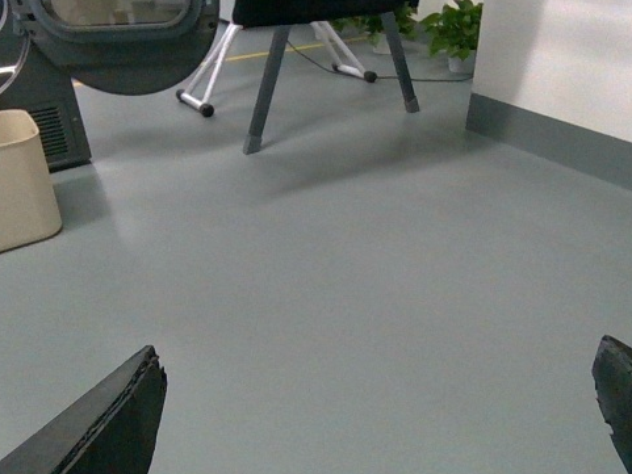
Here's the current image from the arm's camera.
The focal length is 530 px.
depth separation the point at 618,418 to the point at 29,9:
1071 millimetres.
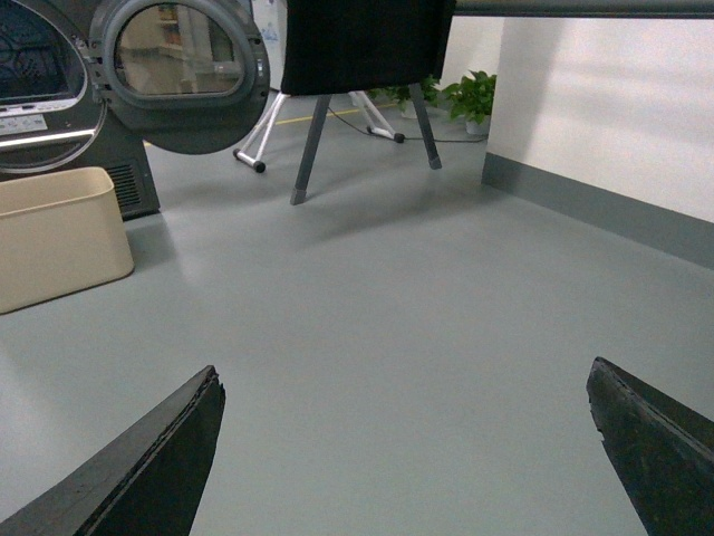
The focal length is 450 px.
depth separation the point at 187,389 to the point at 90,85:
1099 millimetres.
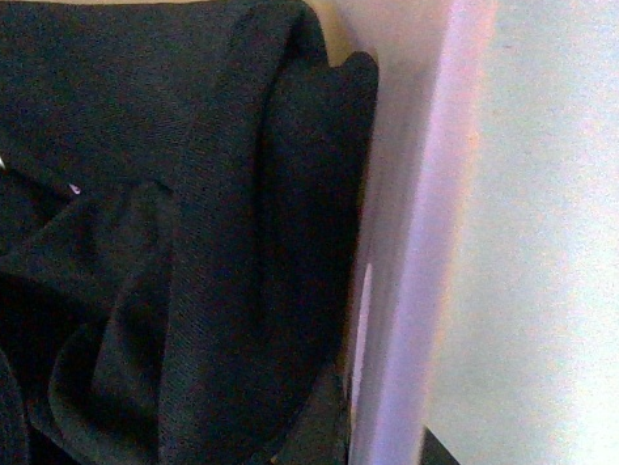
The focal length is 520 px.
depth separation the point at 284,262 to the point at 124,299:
38 millimetres.
